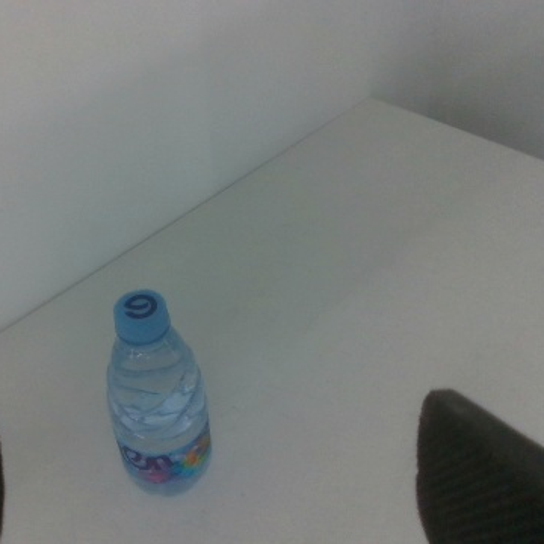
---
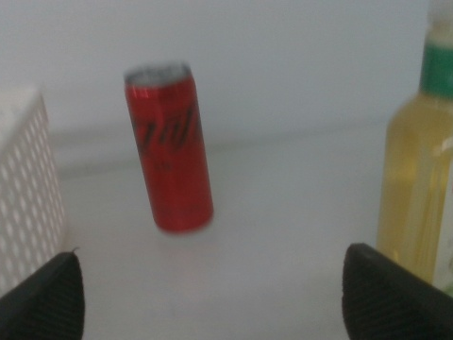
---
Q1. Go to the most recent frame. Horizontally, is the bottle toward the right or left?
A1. Right.

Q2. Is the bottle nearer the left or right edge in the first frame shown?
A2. Left.

